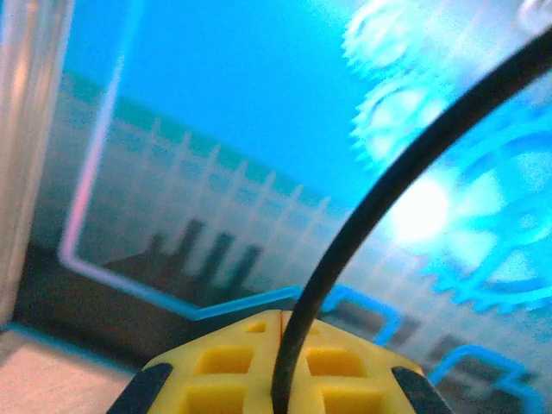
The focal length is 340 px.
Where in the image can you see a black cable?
(372, 203)

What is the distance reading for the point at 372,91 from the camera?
0.376m

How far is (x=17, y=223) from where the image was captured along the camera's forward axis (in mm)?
438

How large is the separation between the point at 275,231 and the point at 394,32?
0.268m

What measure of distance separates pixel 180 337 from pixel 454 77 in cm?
51.2

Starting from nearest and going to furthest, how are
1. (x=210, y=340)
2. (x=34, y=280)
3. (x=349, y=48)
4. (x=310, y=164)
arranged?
1. (x=210, y=340)
2. (x=349, y=48)
3. (x=310, y=164)
4. (x=34, y=280)

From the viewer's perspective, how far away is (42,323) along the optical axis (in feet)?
1.712

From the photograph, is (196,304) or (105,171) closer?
(105,171)

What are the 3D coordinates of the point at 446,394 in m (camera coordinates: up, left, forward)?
(-0.307, -0.278, 0.542)

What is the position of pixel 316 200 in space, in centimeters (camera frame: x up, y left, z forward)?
(0.8, -5.2, 42.6)

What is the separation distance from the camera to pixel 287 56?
0.364 meters

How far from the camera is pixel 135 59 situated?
0.368 meters

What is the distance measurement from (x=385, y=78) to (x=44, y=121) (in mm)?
396

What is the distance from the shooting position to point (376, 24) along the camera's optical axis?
350mm

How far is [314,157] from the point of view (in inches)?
15.98

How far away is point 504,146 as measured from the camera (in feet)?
1.288

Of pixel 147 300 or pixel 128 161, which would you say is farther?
pixel 147 300

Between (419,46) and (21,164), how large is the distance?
1.566 feet
